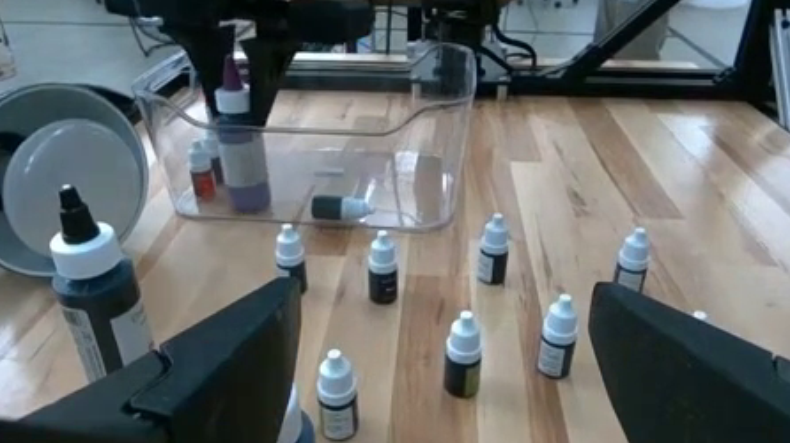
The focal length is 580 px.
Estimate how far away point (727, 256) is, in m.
0.419
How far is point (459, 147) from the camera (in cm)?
41.5
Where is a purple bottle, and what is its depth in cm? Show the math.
Pixel: (241, 140)
Endpoints: (228, 55), (250, 212)
Apparent size = √((250 - 228)² + (212 - 55)²) = 159 px
Physical size ≈ 12.1 cm
Depth = focal length × physical size / apparent size = 580 × 12.1 / 159 = 44.1 cm
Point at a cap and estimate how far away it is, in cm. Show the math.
Pixel: (335, 371)
Endpoints: (336, 349), (336, 406)
Apparent size = 406 - 349 = 57 px
Physical size ≈ 2.8 cm
Depth = focal length × physical size / apparent size = 580 × 2.8 / 57 = 28.5 cm
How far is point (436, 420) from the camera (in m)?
0.283
